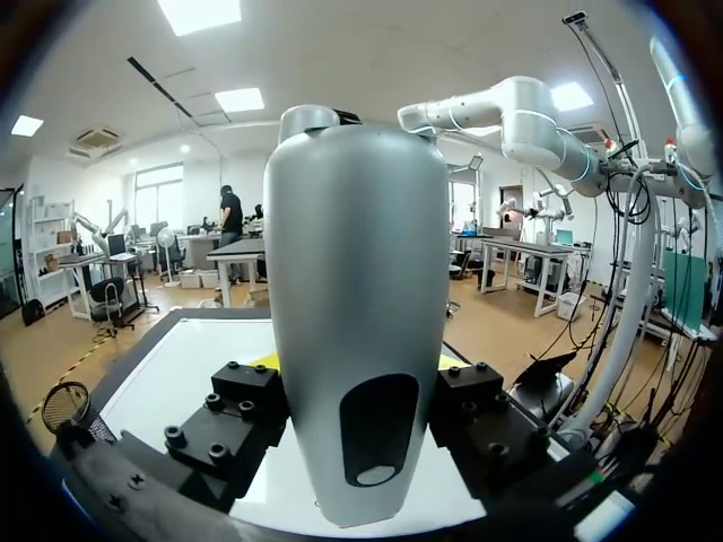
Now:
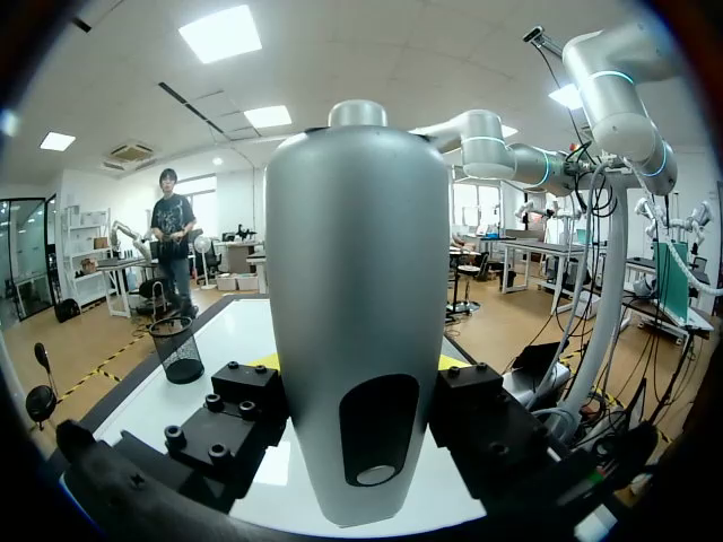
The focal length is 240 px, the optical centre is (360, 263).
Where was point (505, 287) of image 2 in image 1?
[484, 286]
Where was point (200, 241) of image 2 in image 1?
[164, 234]
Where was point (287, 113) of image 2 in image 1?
[260, 97]
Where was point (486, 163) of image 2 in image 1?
[533, 146]
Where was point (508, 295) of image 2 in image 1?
[488, 295]
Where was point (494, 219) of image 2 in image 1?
[470, 216]
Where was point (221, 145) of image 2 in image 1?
[189, 130]
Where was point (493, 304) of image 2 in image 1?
[472, 304]
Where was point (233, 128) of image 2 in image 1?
[202, 112]
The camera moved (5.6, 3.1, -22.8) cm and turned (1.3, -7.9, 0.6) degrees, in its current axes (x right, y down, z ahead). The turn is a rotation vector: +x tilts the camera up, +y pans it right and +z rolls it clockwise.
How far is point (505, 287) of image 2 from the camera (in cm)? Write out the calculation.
Same point in image 1: (484, 286)
Lens distortion: too large to triangulate
Depth ≈ 298.7 cm
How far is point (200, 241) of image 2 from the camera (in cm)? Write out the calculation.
Same point in image 1: (164, 234)
Lens distortion: too large to triangulate
Depth ≈ 368.5 cm
